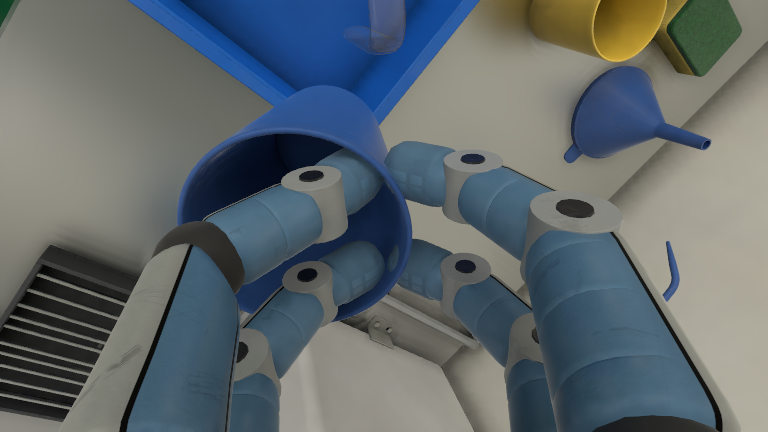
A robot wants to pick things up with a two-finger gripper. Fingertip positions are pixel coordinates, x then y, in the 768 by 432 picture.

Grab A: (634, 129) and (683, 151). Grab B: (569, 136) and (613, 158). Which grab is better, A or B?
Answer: A

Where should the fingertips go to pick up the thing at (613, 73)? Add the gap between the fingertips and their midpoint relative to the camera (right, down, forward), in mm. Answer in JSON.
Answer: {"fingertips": [[663, 161], [696, 110]], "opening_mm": 57, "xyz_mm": [314, -84, 416]}

